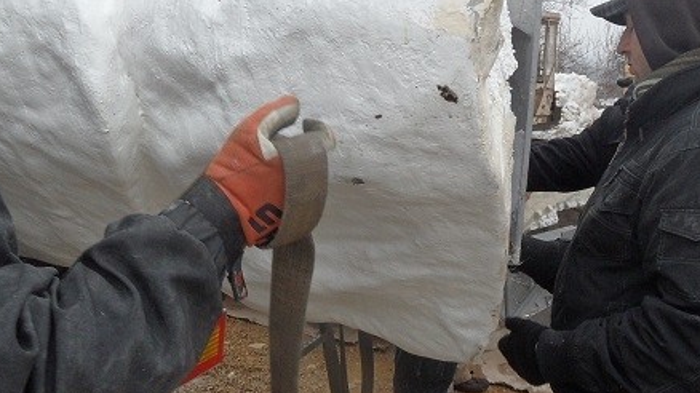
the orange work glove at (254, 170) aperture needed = 11 cm.
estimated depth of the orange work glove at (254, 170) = 166 cm.
